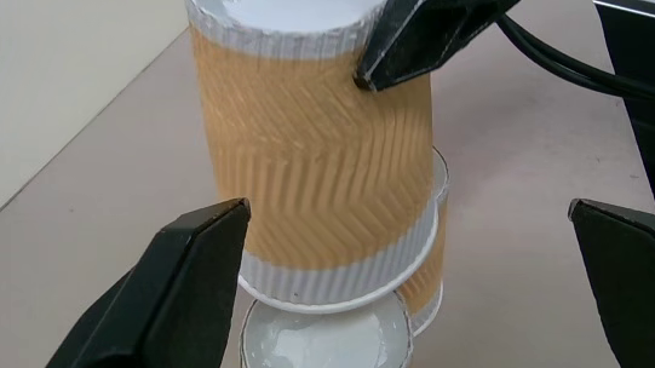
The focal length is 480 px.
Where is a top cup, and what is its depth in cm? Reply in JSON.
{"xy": [328, 159], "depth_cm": 10.7}
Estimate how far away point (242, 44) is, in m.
0.095
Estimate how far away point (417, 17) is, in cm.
8.8
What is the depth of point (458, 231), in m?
0.266
